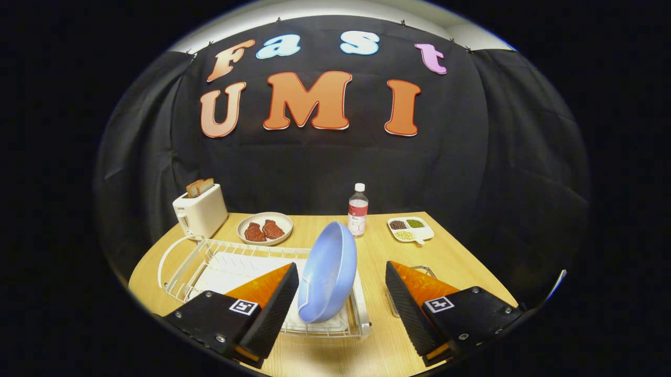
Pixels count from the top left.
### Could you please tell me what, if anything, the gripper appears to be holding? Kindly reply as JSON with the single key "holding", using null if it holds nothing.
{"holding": null}

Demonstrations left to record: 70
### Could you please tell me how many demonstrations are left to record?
There are 70 demonstrations left to record.

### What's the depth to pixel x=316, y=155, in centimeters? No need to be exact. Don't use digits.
Sixty-five centimetres.

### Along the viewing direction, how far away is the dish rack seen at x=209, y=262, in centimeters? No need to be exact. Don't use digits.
Thirty-two centimetres.

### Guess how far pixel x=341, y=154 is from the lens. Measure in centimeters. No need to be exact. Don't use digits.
Sixty-five centimetres.

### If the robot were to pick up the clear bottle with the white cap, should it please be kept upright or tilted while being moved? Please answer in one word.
Upright

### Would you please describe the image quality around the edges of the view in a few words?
Fisheye distortion with black borders

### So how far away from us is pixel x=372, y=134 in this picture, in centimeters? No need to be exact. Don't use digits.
Sixty-three centimetres.

